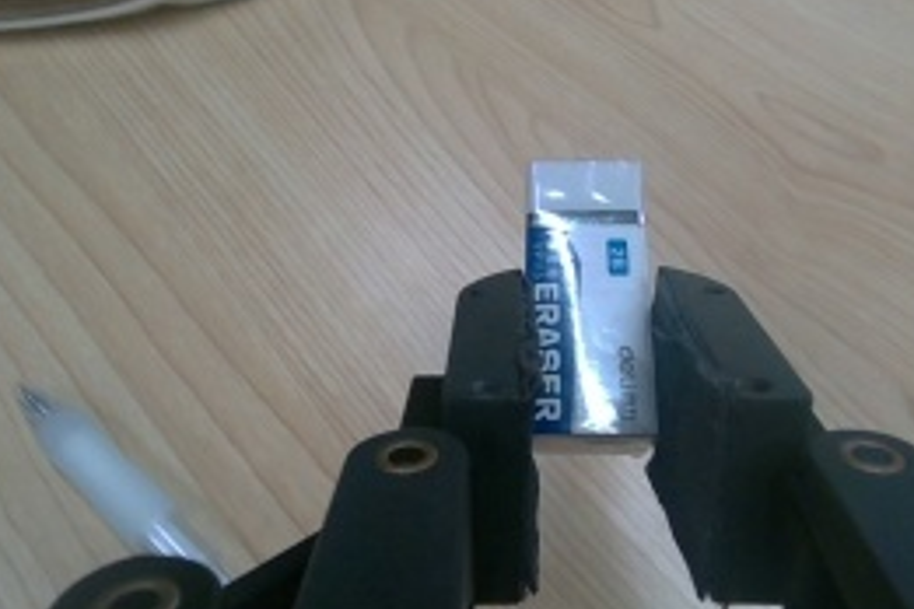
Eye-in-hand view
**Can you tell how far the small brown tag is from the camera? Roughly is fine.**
This photo doesn't show any small brown tag.

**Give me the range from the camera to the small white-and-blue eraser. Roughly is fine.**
4 inches

